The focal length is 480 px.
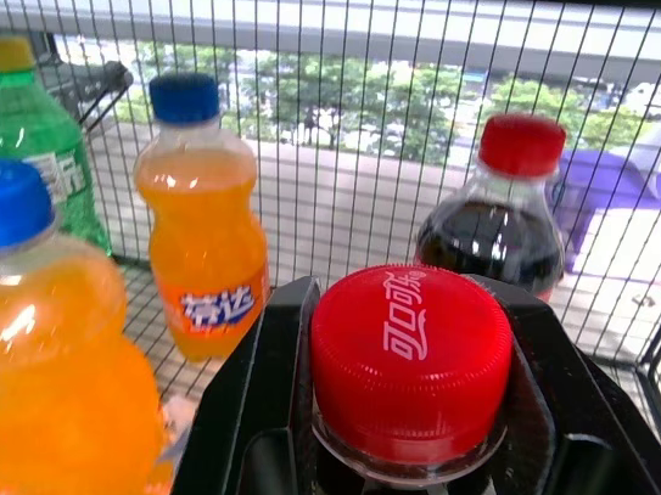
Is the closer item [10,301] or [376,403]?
[376,403]

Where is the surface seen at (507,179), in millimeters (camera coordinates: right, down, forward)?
(69, -27, 193)

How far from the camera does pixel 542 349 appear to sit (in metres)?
0.069

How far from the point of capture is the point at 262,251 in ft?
0.948

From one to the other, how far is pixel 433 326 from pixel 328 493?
0.107 ft

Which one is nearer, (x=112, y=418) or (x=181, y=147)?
(x=112, y=418)

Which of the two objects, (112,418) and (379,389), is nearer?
(379,389)

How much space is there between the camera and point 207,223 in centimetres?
24.7

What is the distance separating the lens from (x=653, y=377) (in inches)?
12.51

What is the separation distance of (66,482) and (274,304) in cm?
14.3

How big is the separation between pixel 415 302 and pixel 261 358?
0.081ft

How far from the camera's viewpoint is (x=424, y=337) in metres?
0.068

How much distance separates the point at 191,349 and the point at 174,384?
0.023 meters

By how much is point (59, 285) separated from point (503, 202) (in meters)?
0.163

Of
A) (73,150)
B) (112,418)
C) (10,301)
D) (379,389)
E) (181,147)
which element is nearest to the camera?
(379,389)

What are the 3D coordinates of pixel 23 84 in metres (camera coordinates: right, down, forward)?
(-0.185, -0.099, 0.286)

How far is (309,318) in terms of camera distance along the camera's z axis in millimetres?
78

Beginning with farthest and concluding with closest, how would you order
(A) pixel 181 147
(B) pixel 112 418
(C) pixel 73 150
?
(C) pixel 73 150
(A) pixel 181 147
(B) pixel 112 418

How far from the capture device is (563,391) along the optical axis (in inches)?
2.44

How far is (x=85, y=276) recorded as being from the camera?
6.07 inches

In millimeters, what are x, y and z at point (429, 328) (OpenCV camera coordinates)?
(14, 12, 69)

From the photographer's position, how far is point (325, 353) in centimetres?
6.7

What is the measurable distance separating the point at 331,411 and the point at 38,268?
4.57 inches
